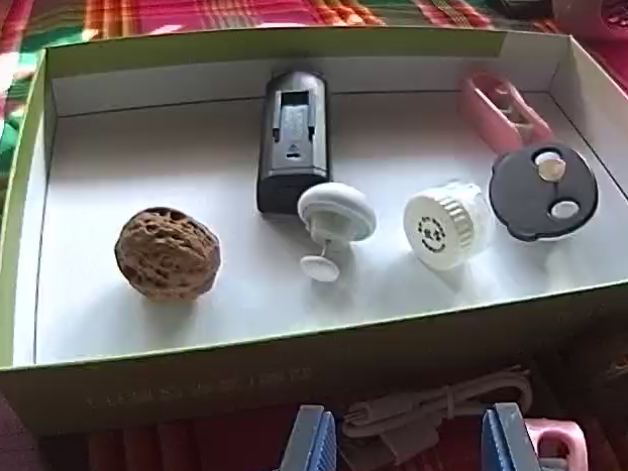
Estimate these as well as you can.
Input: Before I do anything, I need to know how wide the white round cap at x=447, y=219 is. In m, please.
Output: 0.029
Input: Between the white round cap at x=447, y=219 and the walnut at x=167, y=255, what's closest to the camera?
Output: walnut
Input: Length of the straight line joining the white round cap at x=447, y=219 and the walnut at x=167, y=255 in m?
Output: 0.087
